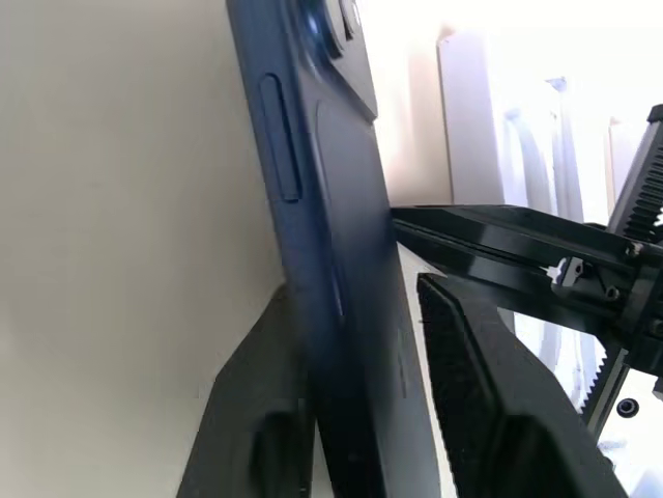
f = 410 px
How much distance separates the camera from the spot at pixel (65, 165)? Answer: 7.8 cm.
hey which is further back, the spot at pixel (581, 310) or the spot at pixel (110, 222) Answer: The spot at pixel (581, 310).
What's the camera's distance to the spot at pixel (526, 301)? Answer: 12.5 cm.
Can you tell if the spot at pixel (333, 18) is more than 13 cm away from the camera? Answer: No.
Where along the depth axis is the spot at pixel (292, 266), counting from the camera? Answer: 6.0 cm.
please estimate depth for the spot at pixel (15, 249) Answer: 7.4 cm.
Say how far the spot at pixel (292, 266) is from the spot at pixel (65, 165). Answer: 5.3 cm.
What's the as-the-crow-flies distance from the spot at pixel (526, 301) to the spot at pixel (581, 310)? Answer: 1.7 cm.
